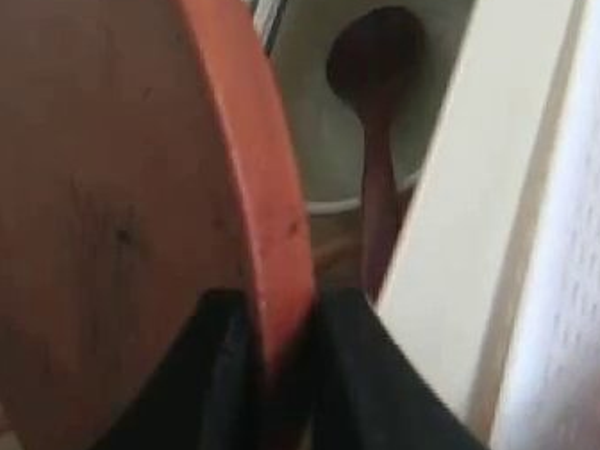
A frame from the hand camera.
camera range to the round wooden plate at column 66, row 127:
7 in
measured depth of the spot at column 424, row 279:
7 in
the dark wooden spoon at column 374, row 102 depth from viewpoint:
12 in
depth reading for the spot at column 504, row 295:
8 in
